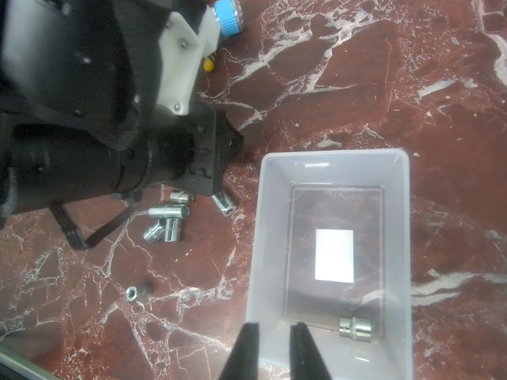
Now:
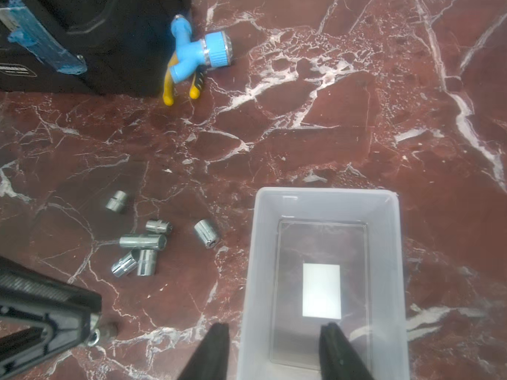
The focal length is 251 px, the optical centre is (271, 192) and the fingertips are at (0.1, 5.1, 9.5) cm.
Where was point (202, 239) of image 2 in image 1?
[220, 207]
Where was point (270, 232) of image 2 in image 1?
[281, 199]
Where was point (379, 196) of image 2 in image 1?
[387, 156]
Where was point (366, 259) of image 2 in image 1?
[381, 224]
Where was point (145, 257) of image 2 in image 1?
[171, 225]
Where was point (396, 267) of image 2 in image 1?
[404, 231]
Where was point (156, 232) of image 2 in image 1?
[179, 202]
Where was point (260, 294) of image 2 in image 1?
[271, 259]
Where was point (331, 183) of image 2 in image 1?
[346, 147]
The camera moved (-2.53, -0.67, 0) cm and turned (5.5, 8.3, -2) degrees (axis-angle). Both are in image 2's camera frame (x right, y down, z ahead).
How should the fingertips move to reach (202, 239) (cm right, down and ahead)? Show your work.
In image 1: (220, 207)
Lens distortion: small
Corrected for the turn = (220, 207) rotated by (-5.5, -8.3, 2) degrees = (179, 230)
Disparity in x = 179 - 202 = -23 px
Pixels from centre = 179 - 271 = -92 px
Depth = (focal length * move right - pixels from centre * move ahead) / disparity = (251 * (-2.53) - (-92) * 0) / (-23) = (-635.03 - 0) / (-23) = -635.03 / (-23) = 27.6 cm
Right of the camera ~ -7.6 cm
Down from the camera ~ 4.8 cm
Offset = (right, down, depth) - fingertips = (-7.6, 4.8, 27.6) - (0.1, 5.1, 9.5) = (-7.7, -0.3, 18.1) cm
Would closing now pinch that exact spot? no
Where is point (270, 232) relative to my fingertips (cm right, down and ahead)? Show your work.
In image 1: (281, 199)
Lens distortion: small
Corrected for the turn = (281, 199) rotated by (-5.5, -8.3, 2) degrees = (244, 223)
Disparity in x = 244 - 270 = -26 px
Pixels from centre = 244 - 271 = -27 px
Depth = (focal length * move right - pixels from centre * move ahead) / disparity = (251 * (-2.53) - (-27) * 0) / (-26) = (-635.03 - 0) / (-26) = -635.03 / (-26) = 24.4 cm
Right of the camera ~ -0.1 cm
Down from the camera ~ 3.6 cm
Offset = (right, down, depth) - fingertips = (-0.1, 3.6, 24.4) - (0.1, 5.1, 9.5) = (-0.2, -1.5, 14.9) cm
Would closing now pinch that exact spot? no
